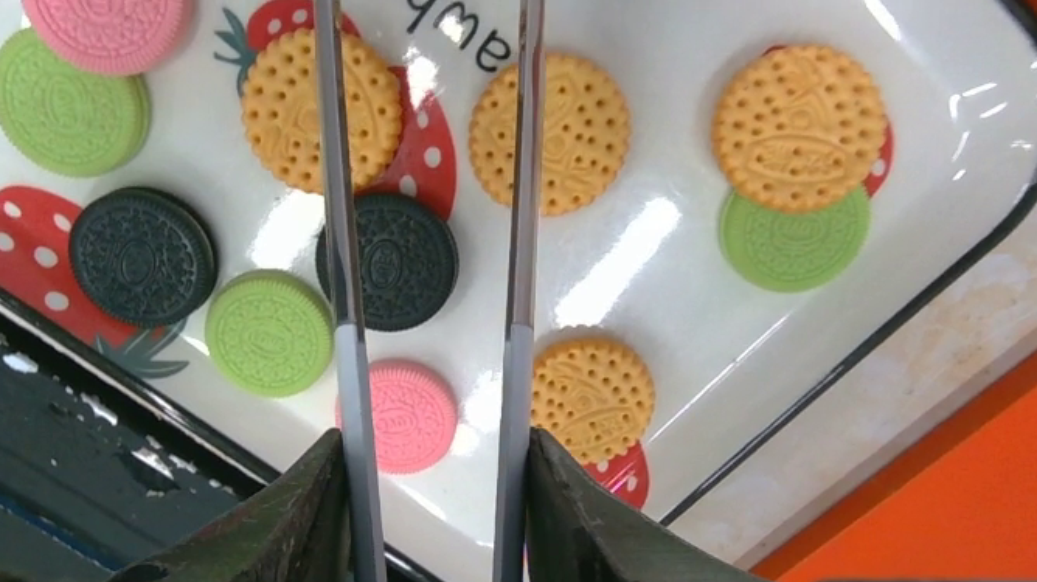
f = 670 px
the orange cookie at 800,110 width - 5 cm
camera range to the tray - 24 cm
